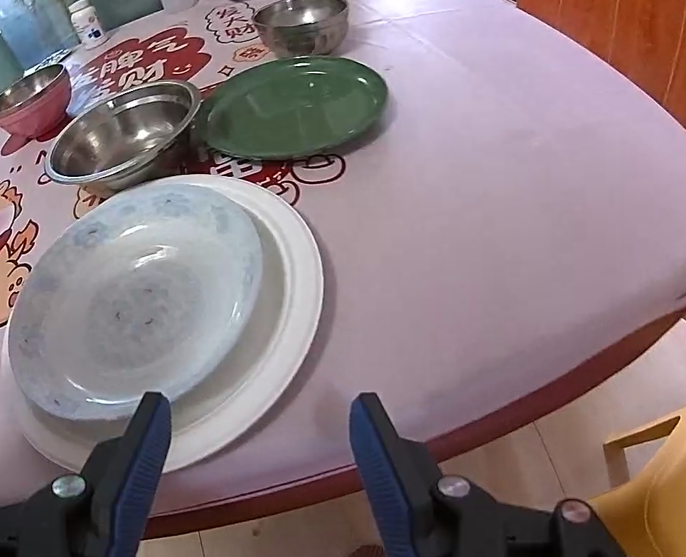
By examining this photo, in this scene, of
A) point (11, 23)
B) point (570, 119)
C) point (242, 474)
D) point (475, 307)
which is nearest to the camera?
point (242, 474)

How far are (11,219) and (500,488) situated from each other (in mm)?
997

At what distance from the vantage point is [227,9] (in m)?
0.635

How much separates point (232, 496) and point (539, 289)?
21.2 centimetres

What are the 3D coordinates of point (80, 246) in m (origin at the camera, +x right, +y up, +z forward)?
(-0.193, 0.025, 0.279)

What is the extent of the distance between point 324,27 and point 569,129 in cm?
26.5

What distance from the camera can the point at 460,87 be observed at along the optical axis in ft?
1.300

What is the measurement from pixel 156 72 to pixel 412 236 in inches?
17.45

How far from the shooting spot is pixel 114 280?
272 mm

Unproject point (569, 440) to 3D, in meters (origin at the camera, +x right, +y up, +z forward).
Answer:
(0.553, -0.369, 0.879)

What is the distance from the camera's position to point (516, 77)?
1.332ft

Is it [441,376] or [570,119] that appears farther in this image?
[570,119]

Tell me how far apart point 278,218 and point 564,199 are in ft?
0.701

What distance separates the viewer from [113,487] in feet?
0.228

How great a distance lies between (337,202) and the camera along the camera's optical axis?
308mm

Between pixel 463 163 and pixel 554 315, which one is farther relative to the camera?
pixel 463 163

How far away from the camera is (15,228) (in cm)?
33.7

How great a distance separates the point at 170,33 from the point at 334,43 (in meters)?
0.351

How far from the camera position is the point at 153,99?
37.2cm

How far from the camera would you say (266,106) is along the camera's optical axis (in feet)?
1.273

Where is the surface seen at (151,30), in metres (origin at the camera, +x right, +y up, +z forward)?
(-0.324, 0.457, 0.634)

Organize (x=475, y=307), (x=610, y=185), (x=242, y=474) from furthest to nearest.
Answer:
(x=610, y=185)
(x=475, y=307)
(x=242, y=474)

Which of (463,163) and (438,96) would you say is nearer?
(463,163)
